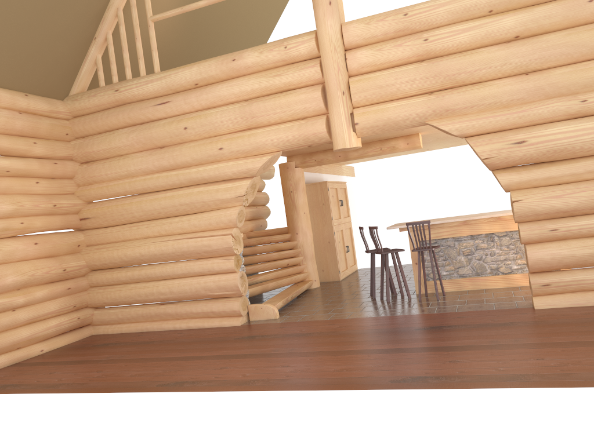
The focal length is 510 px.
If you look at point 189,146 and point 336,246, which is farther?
point 336,246

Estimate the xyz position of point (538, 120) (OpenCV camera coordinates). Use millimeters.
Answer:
(3268, -1377, 6958)

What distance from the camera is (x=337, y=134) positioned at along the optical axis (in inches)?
304

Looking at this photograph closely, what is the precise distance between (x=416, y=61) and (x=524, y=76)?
4.95ft

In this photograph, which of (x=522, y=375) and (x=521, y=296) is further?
(x=521, y=296)

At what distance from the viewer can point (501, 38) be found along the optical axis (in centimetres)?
710

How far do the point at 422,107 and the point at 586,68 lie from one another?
2.11m

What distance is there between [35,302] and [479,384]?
7.14 m

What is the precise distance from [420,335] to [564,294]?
217cm

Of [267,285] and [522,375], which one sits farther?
[267,285]

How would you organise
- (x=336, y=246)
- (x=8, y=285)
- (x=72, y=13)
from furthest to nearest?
(x=336, y=246), (x=72, y=13), (x=8, y=285)

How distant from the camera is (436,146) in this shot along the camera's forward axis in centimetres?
1419

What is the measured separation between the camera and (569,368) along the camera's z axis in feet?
15.1

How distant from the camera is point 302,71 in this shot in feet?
26.2

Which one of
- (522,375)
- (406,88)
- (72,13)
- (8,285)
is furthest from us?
(72,13)

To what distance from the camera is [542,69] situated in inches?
274

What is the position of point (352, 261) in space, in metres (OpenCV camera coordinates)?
(1.47, 1.04, 13.66)

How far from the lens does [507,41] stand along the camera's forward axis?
713 cm

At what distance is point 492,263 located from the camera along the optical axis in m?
8.84

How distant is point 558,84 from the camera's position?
6.77 metres

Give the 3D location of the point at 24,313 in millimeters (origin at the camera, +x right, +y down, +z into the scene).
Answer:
(-4377, 1465, 8250)

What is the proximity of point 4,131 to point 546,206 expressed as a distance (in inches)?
326

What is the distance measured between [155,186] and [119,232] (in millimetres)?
1173
